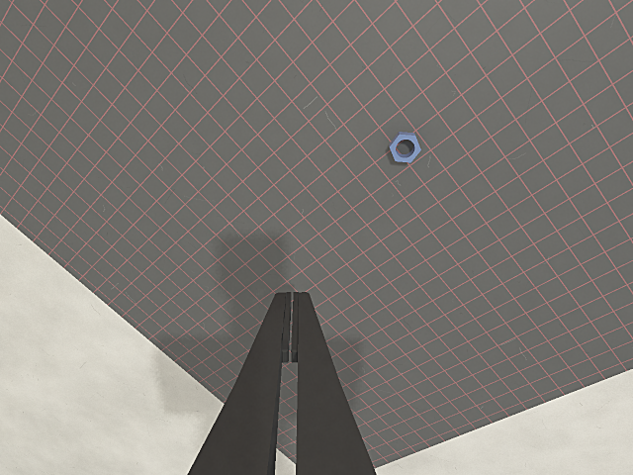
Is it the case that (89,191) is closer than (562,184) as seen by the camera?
No

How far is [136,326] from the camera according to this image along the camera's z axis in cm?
26.7

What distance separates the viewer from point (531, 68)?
16.4 cm

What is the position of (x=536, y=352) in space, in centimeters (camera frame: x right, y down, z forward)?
(13.1, 6.9, 22.7)

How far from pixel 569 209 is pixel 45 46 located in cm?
27.2

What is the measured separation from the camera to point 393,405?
26.4cm

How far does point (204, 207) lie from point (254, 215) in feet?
0.097

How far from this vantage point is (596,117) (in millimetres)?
168

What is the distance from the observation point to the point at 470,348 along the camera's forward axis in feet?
0.766

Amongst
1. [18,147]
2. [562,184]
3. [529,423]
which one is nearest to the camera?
[562,184]

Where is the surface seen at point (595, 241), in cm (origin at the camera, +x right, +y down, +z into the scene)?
(14.1, 0.2, 19.3)

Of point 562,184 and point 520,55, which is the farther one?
point 562,184

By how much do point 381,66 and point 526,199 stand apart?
0.315ft

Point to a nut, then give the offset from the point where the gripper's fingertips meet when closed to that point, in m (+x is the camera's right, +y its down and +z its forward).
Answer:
[405, 156], offset (0.053, -0.063, 0.026)

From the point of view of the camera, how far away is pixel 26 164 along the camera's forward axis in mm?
222

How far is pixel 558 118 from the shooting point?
17.1cm

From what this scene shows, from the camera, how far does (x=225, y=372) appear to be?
0.900 ft

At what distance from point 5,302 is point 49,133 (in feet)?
0.478
